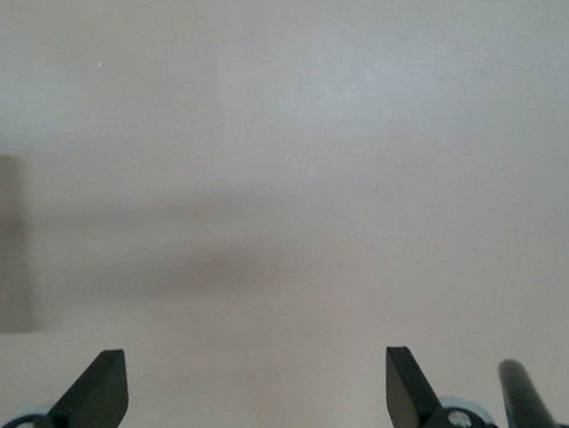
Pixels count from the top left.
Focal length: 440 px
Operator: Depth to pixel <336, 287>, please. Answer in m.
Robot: 0.618 meters
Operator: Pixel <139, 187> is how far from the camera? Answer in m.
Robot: 0.596 meters
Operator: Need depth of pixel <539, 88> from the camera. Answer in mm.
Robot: 570 millimeters
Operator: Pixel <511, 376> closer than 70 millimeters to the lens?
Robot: No
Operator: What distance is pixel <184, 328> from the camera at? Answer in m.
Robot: 0.630 meters
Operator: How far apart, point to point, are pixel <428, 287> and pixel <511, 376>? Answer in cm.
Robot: 50.1 centimeters
